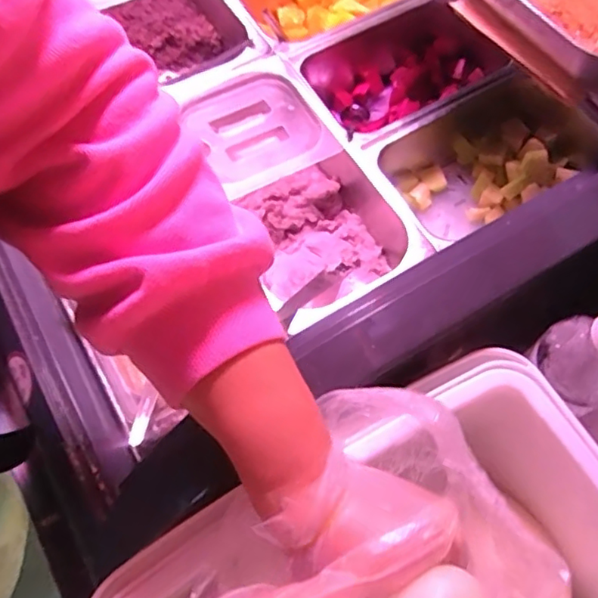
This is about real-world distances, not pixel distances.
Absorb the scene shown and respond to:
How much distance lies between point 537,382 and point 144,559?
268 millimetres

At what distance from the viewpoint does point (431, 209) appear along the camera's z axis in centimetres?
70.8

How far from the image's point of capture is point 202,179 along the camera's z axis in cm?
30.4

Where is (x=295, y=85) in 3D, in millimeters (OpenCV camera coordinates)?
(-3, -244, 670)

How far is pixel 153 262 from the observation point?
0.270 metres

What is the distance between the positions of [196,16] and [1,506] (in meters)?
0.657

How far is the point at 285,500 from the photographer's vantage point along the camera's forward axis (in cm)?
27.3

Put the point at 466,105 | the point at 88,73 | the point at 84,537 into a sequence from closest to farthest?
the point at 88,73 < the point at 84,537 < the point at 466,105

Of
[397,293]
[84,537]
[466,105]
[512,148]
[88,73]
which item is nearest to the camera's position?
[88,73]

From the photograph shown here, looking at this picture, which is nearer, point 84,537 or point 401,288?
point 401,288

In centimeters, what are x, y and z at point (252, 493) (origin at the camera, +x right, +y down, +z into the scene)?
(-2.2, 9.4, 28.7)

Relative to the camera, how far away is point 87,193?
0.275 metres

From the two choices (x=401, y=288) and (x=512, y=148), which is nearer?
(x=401, y=288)

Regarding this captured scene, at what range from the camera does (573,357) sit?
1.219 ft

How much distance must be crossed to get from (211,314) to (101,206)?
7.1 centimetres

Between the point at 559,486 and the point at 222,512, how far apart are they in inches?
8.84

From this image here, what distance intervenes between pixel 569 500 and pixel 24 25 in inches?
16.06

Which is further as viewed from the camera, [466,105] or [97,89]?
[466,105]

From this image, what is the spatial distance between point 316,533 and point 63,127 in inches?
8.56

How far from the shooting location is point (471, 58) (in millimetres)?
752

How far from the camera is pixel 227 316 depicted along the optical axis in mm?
286

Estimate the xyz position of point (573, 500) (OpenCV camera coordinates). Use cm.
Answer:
(18.2, 13.3, 38.3)

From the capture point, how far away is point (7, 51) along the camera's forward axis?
0.781ft
